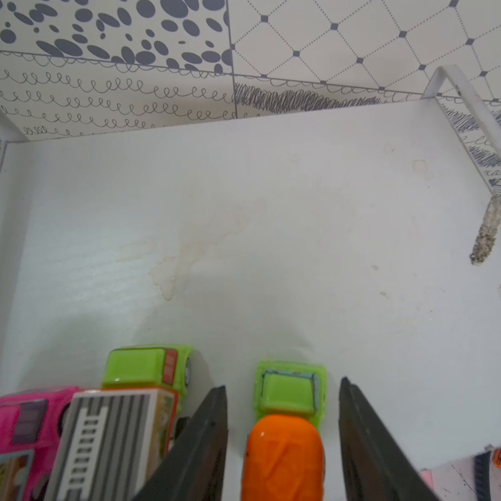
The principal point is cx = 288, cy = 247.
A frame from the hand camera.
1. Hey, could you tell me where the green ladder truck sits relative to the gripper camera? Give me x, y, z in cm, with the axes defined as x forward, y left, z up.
(9.9, 4.9, -4.1)
